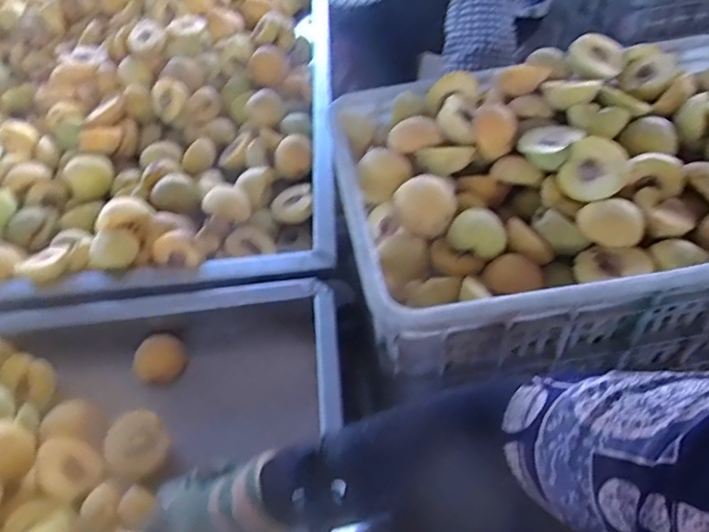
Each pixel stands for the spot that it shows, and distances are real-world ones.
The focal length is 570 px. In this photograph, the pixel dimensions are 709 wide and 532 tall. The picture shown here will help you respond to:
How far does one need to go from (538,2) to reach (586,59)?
540mm

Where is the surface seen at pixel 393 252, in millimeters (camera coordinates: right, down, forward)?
(40, -14, 588)

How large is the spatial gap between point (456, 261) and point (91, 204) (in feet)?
1.768

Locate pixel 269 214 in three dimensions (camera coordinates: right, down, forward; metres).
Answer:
(-0.116, -0.070, 0.774)

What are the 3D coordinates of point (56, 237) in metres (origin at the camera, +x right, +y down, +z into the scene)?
(-0.390, -0.037, 0.746)

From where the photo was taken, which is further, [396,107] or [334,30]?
[334,30]

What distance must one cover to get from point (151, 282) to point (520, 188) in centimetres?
44.2

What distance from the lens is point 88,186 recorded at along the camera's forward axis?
2.695 feet

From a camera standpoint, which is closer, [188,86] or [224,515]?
[224,515]

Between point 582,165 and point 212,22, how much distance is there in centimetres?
74.5

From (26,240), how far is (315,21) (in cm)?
71.1

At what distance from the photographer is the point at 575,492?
0.296m

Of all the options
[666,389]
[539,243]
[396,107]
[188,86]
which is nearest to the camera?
[666,389]

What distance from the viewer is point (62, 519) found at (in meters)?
0.496

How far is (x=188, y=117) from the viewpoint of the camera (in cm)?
90.3

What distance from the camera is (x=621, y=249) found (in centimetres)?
55.2

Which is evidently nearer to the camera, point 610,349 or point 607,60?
point 610,349

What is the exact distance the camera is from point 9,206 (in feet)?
2.540

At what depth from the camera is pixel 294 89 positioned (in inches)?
37.49

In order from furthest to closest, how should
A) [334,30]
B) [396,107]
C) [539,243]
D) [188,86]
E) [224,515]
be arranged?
[334,30], [188,86], [396,107], [539,243], [224,515]

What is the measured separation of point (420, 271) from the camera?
57.2 cm

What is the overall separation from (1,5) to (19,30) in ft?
0.193

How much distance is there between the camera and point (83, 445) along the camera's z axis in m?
0.582
